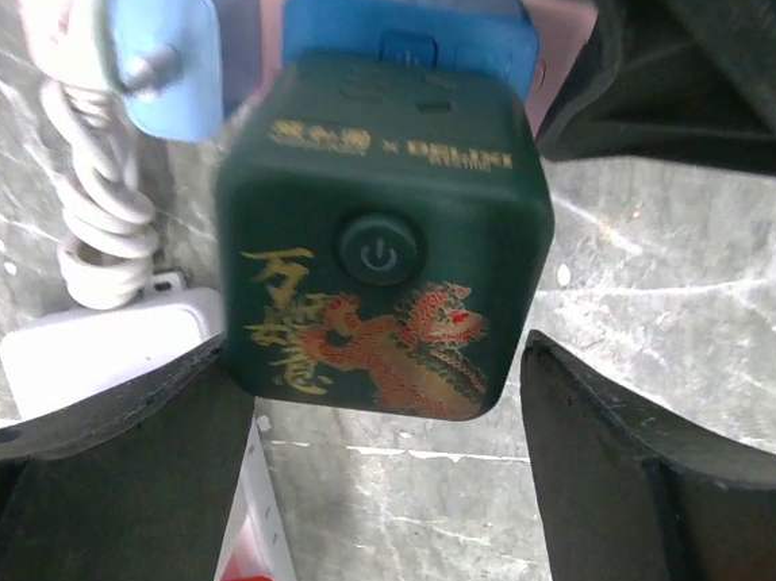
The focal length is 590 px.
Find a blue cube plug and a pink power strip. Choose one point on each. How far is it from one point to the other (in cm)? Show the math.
Blue cube plug: at (413, 12), depth ~ 12.8 cm
Pink power strip: at (564, 15), depth ~ 19.9 cm
Gap in the image plane ~ 6.0 cm
Depth gap = 19.9 - 12.8 = 7.1 cm
Straight-line distance = sqrt(gap in the image plane**2 + depth gap**2) = sqrt(6.0**2 + 7.1**2) = 9.3 cm
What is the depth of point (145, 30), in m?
0.15
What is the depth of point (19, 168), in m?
0.23
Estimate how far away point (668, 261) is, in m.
0.24
